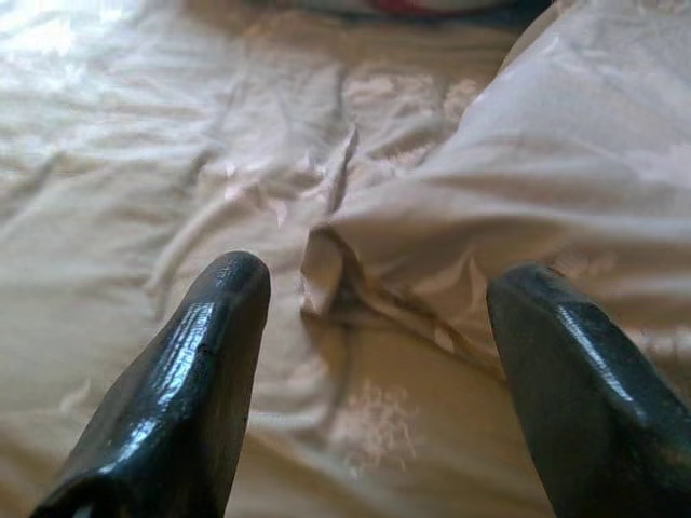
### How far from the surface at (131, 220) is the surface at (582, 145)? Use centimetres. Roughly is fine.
37 centimetres.

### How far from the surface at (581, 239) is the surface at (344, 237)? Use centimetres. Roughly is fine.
15 centimetres.

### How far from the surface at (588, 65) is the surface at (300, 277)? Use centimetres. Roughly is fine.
36 centimetres.

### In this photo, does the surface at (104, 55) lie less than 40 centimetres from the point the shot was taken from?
No.

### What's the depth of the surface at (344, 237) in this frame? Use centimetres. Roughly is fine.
30 centimetres.

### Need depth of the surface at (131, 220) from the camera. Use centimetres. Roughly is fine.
37 centimetres.

